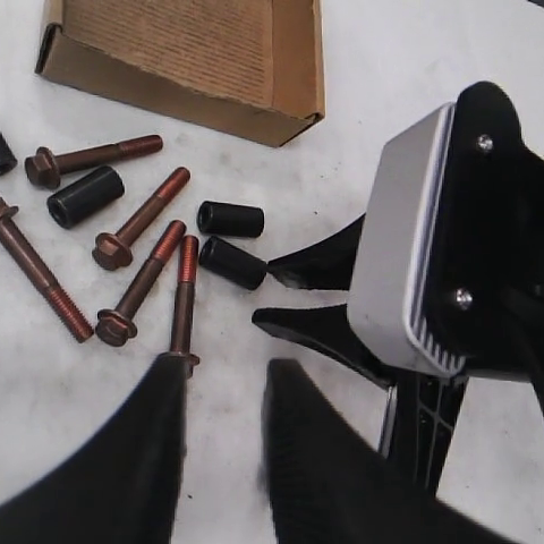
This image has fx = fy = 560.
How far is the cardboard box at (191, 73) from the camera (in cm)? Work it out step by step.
Physical size ≈ 15.8 cm
Endpoints: (36, 73), (323, 73)
Size in pixels = 323 - 36 = 287 px
Distance = focal length × physical size / size in pixels = 560 × 15.8 / 287 = 30.8 cm
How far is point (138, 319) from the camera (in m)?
0.269
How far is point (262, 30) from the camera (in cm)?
36.9
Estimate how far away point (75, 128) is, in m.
0.284
